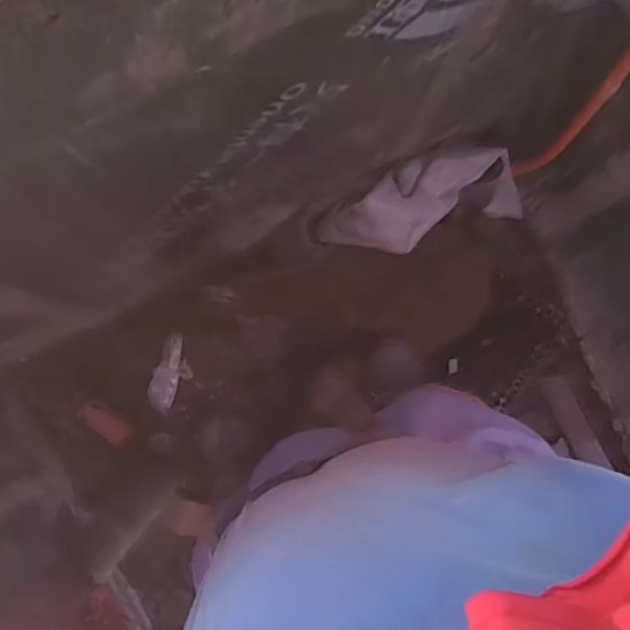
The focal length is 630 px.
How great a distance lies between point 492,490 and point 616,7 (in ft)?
2.830

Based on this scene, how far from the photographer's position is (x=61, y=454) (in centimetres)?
132.0

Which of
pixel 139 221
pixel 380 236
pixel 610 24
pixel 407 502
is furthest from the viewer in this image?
pixel 380 236

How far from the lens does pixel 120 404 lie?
135.9cm

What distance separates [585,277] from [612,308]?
3.72 inches

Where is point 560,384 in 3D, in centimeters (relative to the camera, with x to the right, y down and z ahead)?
(55.8, 16.7, 144.5)

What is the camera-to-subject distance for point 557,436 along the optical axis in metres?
1.469

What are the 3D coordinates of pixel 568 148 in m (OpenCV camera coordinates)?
(0.439, -0.280, 1.158)

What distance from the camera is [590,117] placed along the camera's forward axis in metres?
1.055

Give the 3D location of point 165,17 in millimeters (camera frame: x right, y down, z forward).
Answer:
(-80, -154, 355)

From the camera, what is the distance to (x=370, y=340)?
1.507 m

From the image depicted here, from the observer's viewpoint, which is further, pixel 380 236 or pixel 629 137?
pixel 380 236

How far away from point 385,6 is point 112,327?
92.9 centimetres

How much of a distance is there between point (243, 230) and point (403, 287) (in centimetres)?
48.6

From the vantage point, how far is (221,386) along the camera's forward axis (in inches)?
55.35

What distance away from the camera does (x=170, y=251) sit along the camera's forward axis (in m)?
1.056

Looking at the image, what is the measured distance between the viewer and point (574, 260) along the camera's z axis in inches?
52.25

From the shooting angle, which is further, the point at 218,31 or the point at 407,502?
the point at 218,31

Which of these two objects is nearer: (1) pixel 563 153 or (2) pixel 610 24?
(2) pixel 610 24

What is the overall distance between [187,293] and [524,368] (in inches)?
29.82

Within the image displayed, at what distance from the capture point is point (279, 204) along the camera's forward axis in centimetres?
116.8

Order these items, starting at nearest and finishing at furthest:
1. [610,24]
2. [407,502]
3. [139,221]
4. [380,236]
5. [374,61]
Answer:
[407,502], [374,61], [139,221], [610,24], [380,236]

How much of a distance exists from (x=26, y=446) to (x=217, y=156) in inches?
34.59
